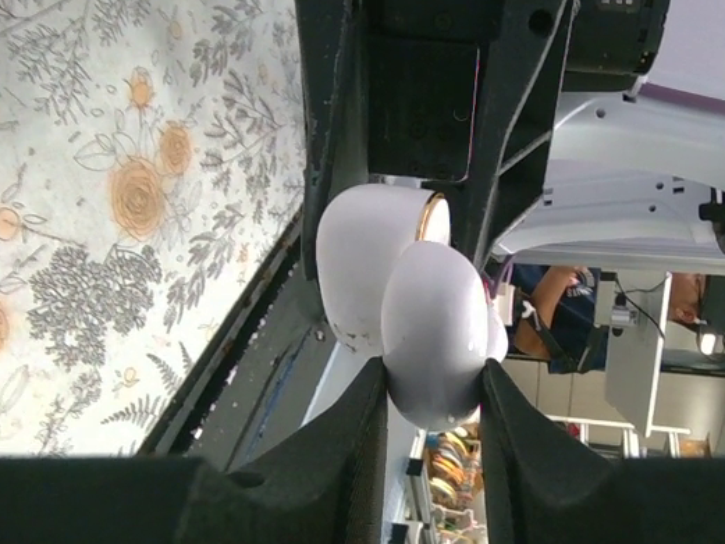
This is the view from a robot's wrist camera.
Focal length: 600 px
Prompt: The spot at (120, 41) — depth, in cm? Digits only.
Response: 30.9

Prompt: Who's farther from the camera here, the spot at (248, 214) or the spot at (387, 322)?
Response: spot at (248, 214)

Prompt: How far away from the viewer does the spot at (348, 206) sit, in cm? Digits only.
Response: 14.3

